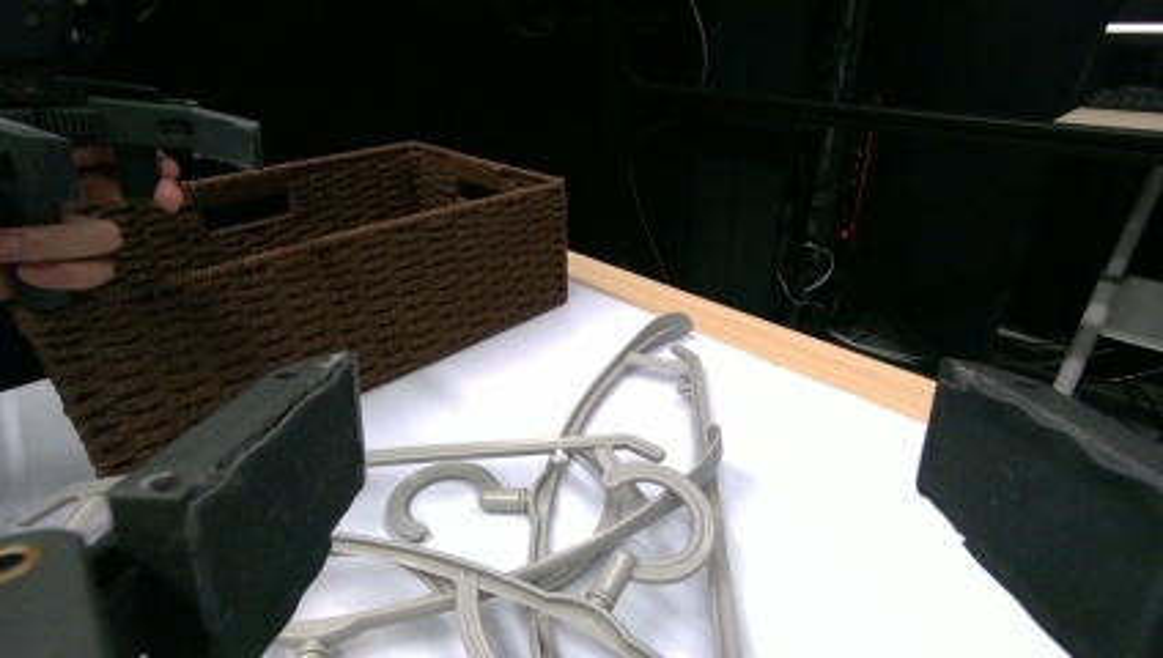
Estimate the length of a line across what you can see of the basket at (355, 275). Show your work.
True span ≈ 36.4 cm
Opposite edges: (41, 361), (564, 187)
Span in the image = √((564 - 41)² + (361 - 187)²) = 551 px
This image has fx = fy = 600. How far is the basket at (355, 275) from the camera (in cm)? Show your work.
Depth = focal length · true span / span in the image = 600 · 36.4 / 551 = 39.6 cm
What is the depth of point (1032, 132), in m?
0.79
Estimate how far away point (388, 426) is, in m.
0.41
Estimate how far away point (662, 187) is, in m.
1.58
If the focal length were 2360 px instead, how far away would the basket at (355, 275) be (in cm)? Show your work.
Depth = focal length · true span / span in the image = 2360 · 36.4 / 551 = 155.9 cm
